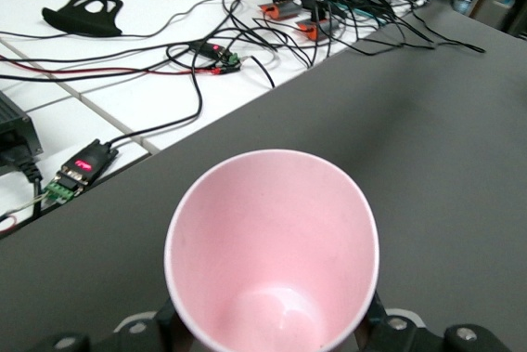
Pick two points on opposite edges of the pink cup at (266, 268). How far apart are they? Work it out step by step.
Physical size ≈ 6.7 cm
Edge pixels: (165, 268), (378, 268)
Apparent size = 378 - 165 = 213 px
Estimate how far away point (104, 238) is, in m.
0.351
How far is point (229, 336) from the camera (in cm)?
17.2
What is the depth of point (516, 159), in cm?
62.5
